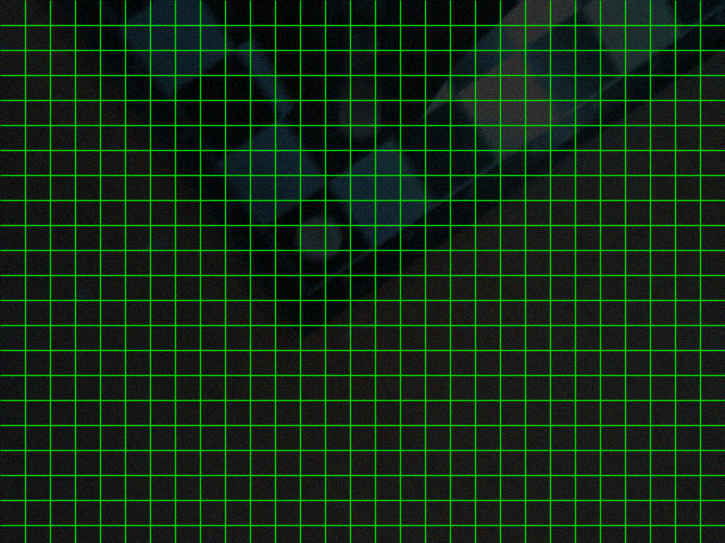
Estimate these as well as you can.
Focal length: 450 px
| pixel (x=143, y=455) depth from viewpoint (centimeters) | 20.0 |
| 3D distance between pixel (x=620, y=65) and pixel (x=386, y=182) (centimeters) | 10.9 |
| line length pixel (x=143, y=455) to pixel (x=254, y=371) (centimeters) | 6.4 |
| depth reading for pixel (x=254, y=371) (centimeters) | 20.0 |
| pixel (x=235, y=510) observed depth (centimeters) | 20.5 |
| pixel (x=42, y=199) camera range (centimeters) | 18.8 |
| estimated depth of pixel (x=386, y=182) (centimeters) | 18.0 |
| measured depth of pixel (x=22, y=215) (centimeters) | 18.8 |
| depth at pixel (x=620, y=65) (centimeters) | 18.2 |
